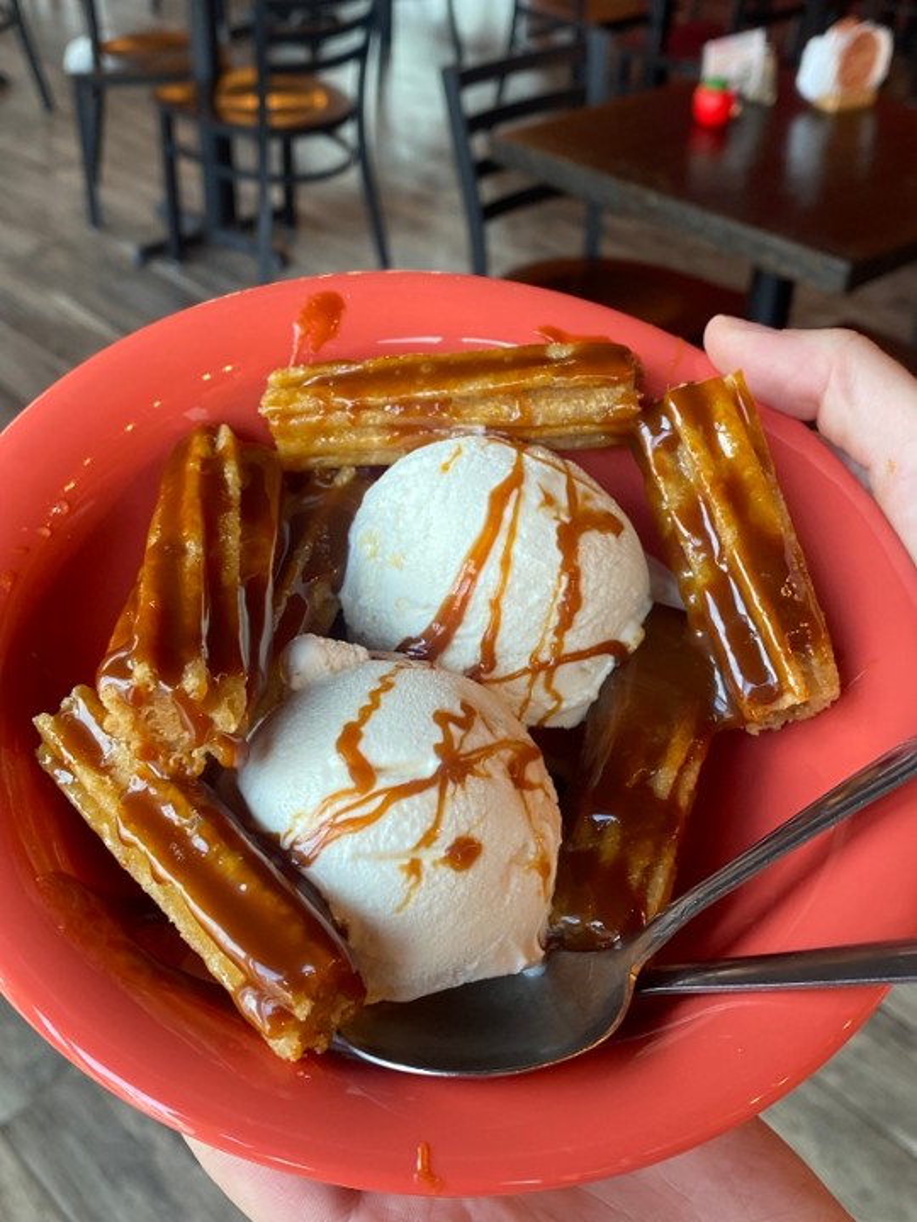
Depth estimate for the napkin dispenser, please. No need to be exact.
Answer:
About 8 ft from the camera.
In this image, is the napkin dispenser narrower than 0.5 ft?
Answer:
Yes
